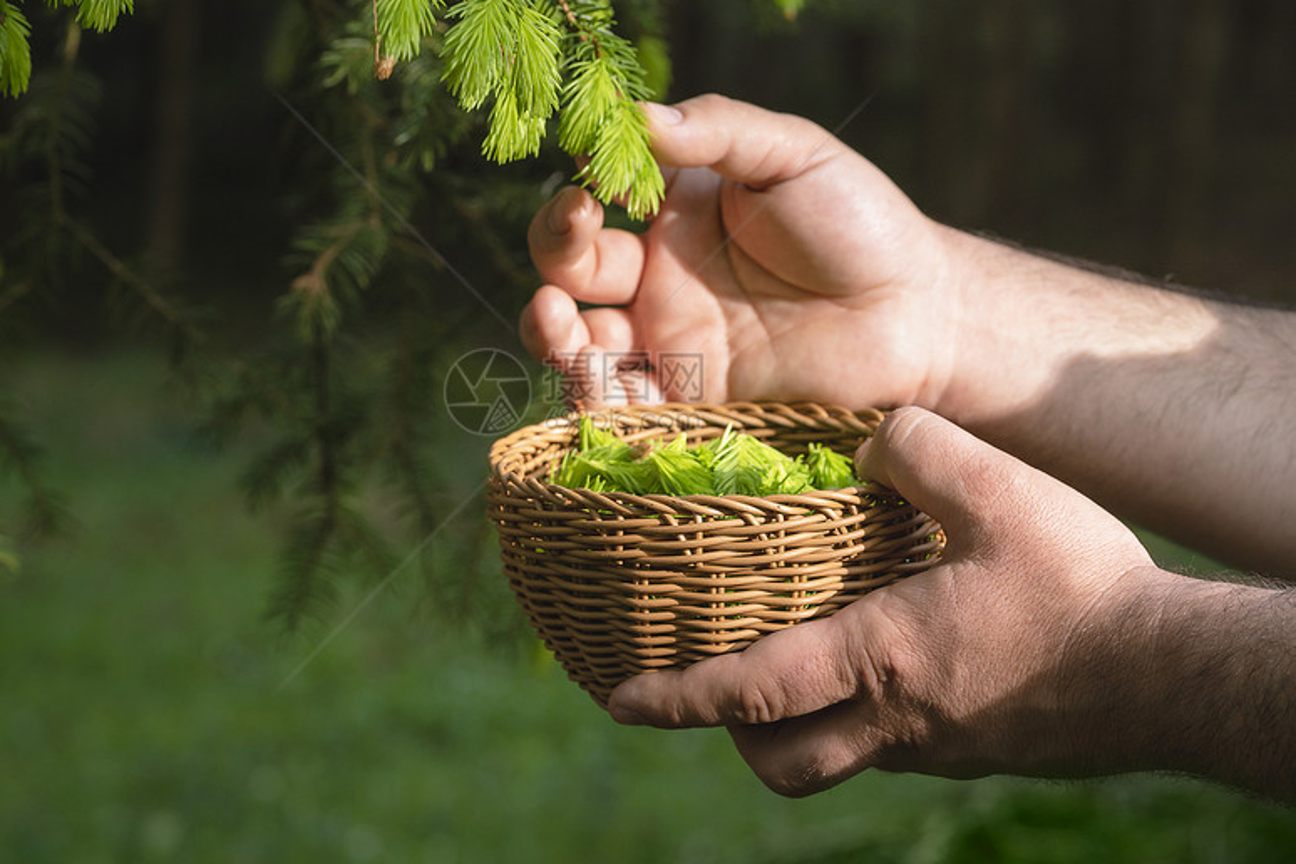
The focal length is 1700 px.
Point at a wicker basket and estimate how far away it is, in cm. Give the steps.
Location: (689, 545)
Opposite edges: (501, 558), (933, 521)
Size in the image = sqrt((933 - 501)^2 + (558 - 521)^2) = 434 px
True size: about 13.8 cm
Distance from the camera = focal length * true size / size in the image = 1700 * 13.8 / 434 = 54.1 cm
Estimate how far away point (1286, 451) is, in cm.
69.1
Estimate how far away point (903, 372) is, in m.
0.69
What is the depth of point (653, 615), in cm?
53.5
